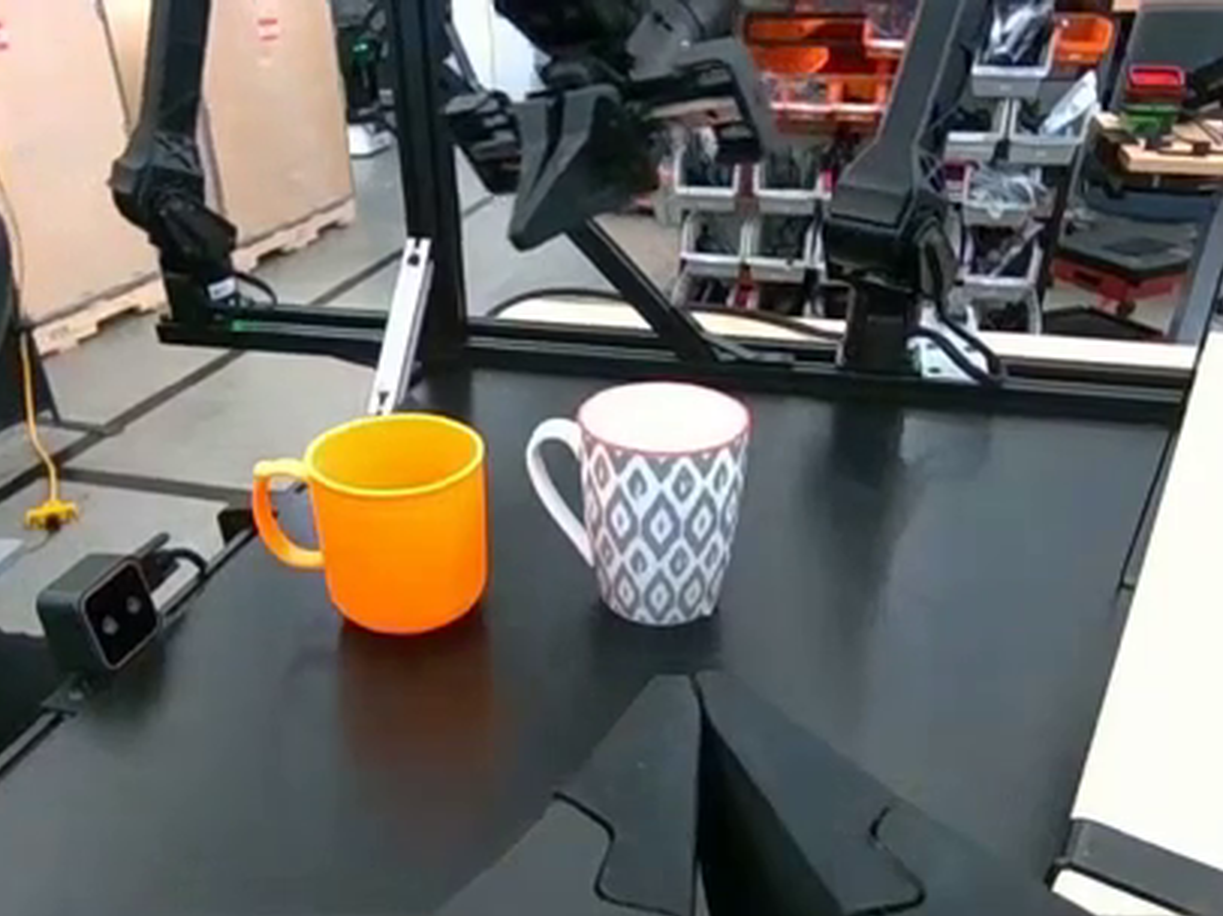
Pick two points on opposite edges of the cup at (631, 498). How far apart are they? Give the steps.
Actual size ≈ 11.6 cm
Opposite edges: (619, 612), (644, 384)
Size in the image = sqrt((644 - 619)^2 + (612 - 384)^2) = 229 px
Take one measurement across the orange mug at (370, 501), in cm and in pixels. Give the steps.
Actual size ≈ 10.5 cm
Opposite edges: (370, 420), (370, 628)
Size in the image = 628 - 420 = 208 px
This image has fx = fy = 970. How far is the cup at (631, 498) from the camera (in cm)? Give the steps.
Distance from the camera = focal length * actual size / size in the image = 970 * 11.6 / 229 = 49.1 cm
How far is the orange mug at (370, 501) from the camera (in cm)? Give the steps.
Distance from the camera = focal length * actual size / size in the image = 970 * 10.5 / 208 = 49.0 cm
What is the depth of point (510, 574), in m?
0.541
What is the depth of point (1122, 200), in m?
2.540
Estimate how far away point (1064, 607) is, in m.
0.504
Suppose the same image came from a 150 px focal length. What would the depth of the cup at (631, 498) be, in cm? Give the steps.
Distance from the camera = focal length * actual size / size in the image = 150 * 11.6 / 229 = 7.6 cm
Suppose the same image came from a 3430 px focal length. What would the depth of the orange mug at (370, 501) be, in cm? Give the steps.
Distance from the camera = focal length * actual size / size in the image = 3430 * 10.5 / 208 = 173.1 cm
